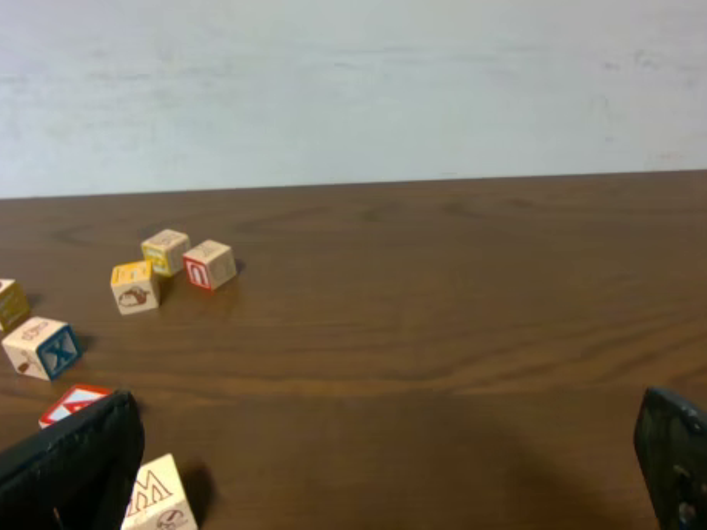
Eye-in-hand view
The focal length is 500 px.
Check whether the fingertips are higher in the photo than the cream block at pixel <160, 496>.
Yes.
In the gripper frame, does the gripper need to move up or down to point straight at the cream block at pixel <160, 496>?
It's down in the gripper's frame.
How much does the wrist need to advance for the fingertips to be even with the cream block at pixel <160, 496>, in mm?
Close to 94 mm.
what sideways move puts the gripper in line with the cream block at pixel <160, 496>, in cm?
10.5 cm to the left.
